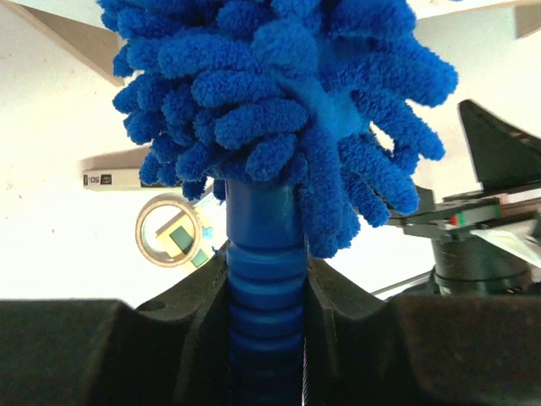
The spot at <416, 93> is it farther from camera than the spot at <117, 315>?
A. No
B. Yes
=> B.
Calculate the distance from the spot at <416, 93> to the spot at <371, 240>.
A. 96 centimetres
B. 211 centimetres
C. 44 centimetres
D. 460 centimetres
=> C.
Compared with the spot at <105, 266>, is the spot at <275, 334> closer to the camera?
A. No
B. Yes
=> B.
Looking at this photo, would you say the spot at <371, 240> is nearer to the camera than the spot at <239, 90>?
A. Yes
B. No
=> B.
